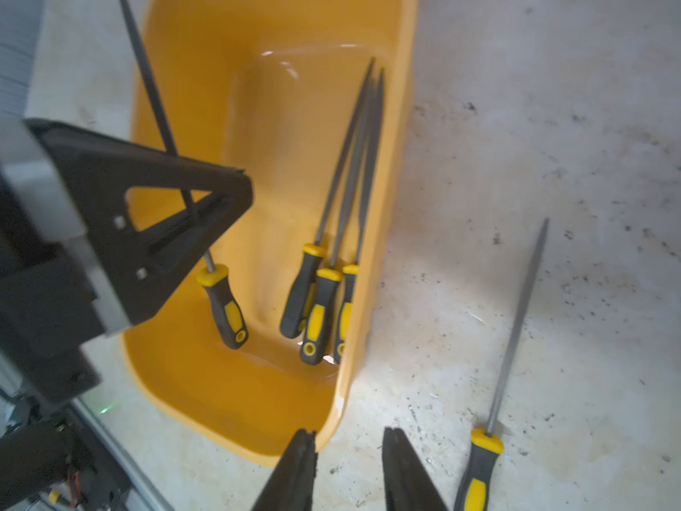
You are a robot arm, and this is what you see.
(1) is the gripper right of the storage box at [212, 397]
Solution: Yes
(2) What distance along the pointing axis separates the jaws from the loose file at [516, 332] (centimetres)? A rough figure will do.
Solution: 7 centimetres
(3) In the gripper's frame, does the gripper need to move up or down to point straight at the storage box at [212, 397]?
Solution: Down
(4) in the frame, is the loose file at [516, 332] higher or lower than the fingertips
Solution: Higher
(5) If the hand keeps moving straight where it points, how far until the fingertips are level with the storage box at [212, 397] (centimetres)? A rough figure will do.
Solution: 7 centimetres
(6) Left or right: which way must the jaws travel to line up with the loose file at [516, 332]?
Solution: Right
